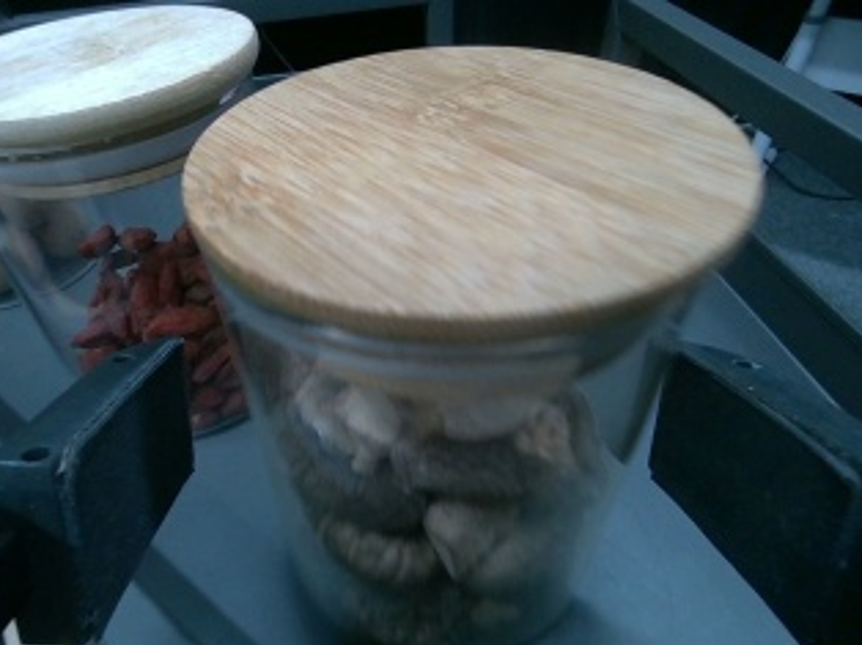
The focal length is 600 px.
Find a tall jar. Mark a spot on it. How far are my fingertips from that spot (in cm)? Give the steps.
Where the fingertips would meet: pixel (416, 363), depth ≈ 11.2 cm
Tall jar: pixel (470, 209), depth ≈ 6.3 cm
Ahead = object depth - fingertip depth = 6.3 - 11.2 = -4.9 cm
Right of the fingertips ≈ 0.2 cm
Down from the fingertips ≈ -1.9 cm
Distance = √(ahead² + right² + down²) = √((-4.9)² + 0.2² + (-1.9)²) = 5.3 cm
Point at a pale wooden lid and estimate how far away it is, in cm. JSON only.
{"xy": [97, 75], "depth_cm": 10.8}
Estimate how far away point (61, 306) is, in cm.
12.8
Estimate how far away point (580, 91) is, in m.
0.082
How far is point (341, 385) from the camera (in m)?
0.065
